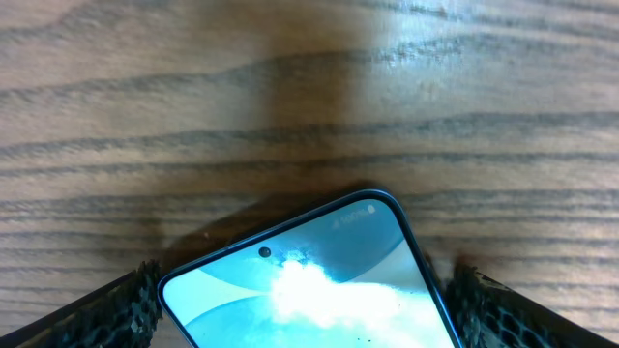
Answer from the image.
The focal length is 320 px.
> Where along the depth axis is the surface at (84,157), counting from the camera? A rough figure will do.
About 88 mm.
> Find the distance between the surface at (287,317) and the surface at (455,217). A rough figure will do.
About 57 mm.
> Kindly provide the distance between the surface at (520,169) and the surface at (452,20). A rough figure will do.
About 43 mm.
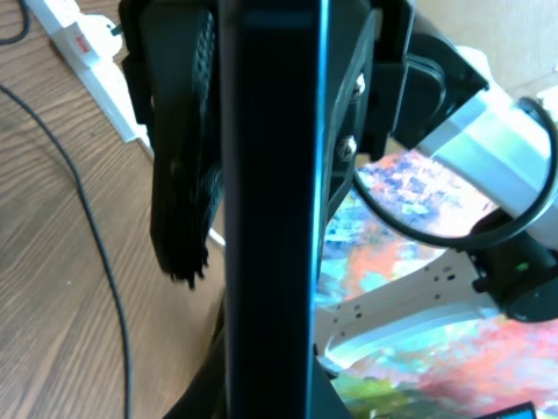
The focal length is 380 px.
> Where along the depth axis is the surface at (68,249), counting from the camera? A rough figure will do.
About 359 mm.
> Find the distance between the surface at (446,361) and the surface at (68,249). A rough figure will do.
About 1357 mm.
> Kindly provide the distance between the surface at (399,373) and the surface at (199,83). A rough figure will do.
About 1502 mm.
